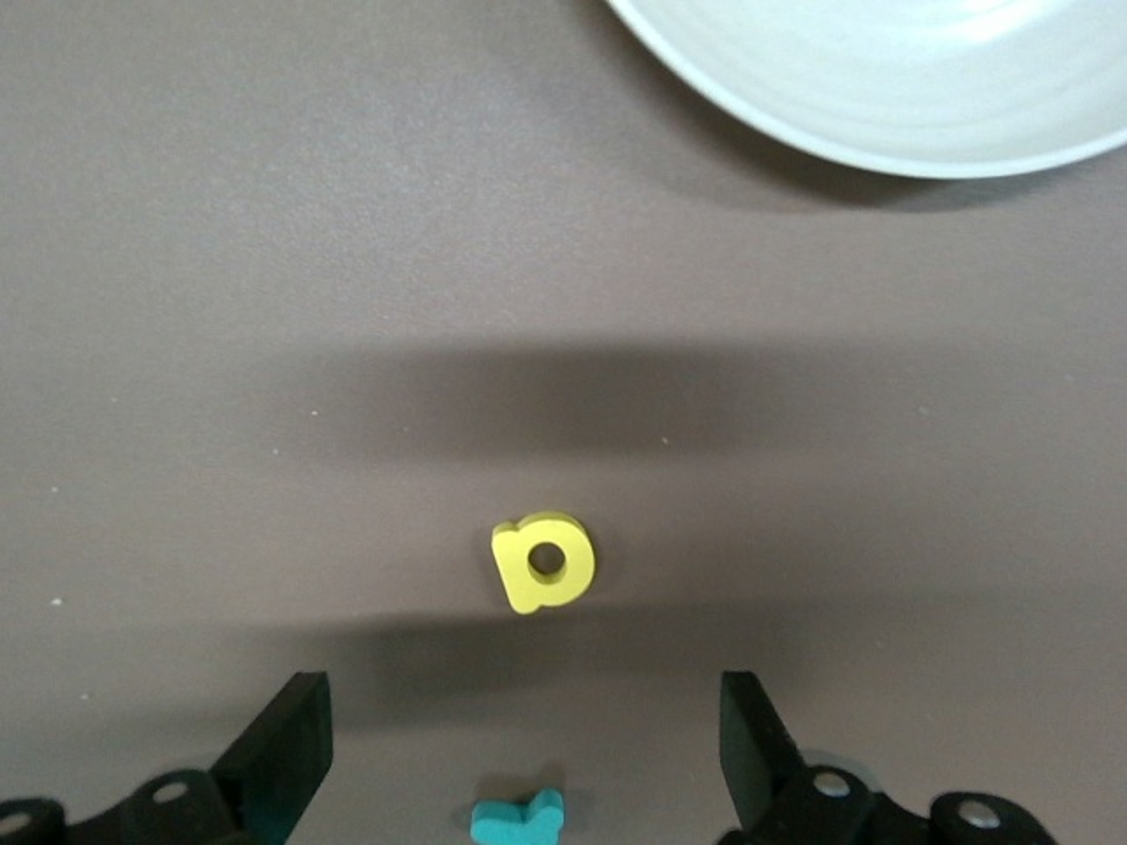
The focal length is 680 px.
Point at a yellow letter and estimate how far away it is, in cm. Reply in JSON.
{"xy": [530, 590], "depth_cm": 18.3}
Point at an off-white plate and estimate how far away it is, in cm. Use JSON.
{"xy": [944, 88], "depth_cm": 16.1}
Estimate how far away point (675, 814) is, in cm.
20.6
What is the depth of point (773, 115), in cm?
14.4
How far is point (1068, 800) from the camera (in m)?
0.21
